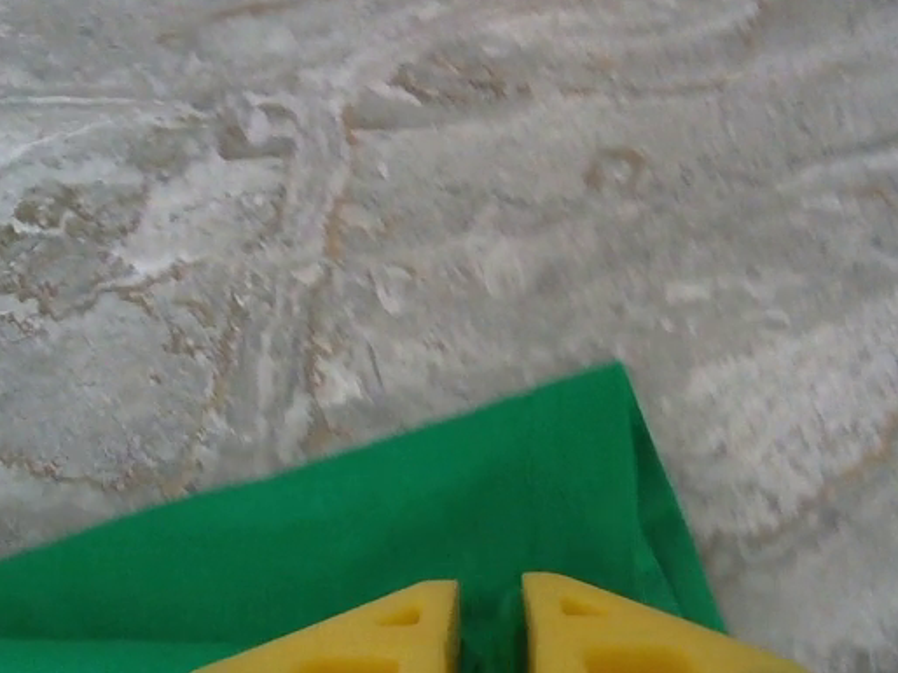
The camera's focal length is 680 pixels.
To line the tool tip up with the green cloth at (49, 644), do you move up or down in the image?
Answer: down
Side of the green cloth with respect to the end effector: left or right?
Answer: left
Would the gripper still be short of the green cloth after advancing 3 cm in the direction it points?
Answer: yes
